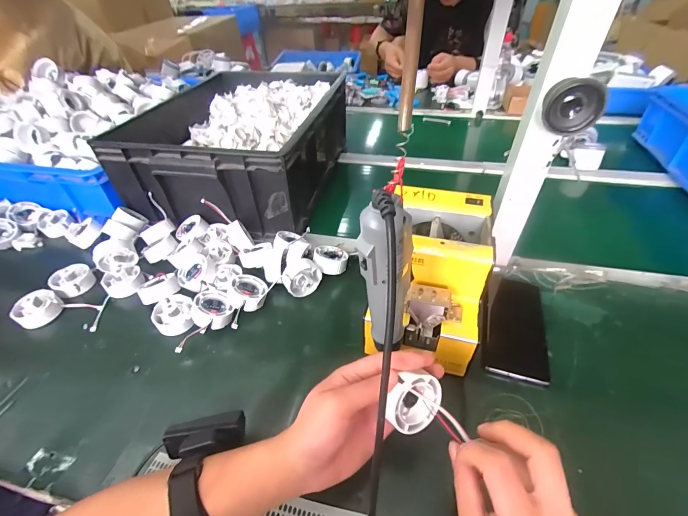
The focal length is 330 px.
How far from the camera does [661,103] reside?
30.42 inches

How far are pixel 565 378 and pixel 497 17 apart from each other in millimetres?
897

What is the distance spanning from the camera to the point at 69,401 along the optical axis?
0.402 meters

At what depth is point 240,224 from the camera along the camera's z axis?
0.575m

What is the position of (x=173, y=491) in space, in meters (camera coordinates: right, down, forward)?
(-0.135, 0.184, 0.264)

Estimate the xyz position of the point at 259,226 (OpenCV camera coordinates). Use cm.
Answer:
(-15.4, -5.8, 60.6)

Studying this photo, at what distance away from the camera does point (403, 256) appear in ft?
0.847

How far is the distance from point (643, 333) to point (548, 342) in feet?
0.393

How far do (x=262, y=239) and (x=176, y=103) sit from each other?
16.18 inches

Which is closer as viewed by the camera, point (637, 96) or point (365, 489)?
point (365, 489)

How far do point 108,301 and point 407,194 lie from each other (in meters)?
0.474

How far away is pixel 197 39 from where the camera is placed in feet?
5.147

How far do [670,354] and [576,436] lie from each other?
0.612ft

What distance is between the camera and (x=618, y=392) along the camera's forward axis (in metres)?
0.384

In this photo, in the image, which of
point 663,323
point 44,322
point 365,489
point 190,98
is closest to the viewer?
point 365,489

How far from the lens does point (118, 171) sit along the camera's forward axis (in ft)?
1.888

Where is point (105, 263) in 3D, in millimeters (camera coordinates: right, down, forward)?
(-364, 8, 509)

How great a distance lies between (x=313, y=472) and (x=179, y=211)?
508mm

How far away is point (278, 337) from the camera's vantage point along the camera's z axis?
1.475 ft

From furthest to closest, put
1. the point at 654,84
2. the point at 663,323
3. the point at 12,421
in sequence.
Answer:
the point at 654,84 → the point at 663,323 → the point at 12,421

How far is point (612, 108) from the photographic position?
88.4 cm

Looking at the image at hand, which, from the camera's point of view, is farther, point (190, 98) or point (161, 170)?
point (190, 98)

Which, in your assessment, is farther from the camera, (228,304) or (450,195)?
(228,304)
